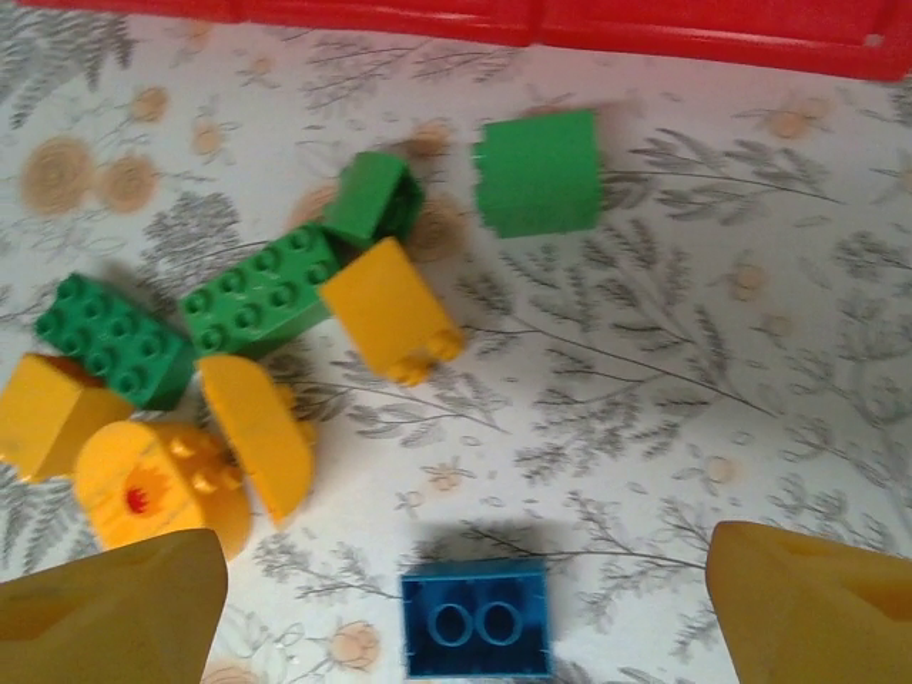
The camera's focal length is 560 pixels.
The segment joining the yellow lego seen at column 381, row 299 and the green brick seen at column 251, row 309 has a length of 55 millimetres.
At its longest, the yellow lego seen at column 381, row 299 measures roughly 48 millimetres.
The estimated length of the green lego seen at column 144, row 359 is 66 millimetres.
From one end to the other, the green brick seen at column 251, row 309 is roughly 64 millimetres.
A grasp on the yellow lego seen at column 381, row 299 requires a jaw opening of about 31 millimetres.
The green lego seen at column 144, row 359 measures 31 millimetres across.
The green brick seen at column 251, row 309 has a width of 35 millimetres.
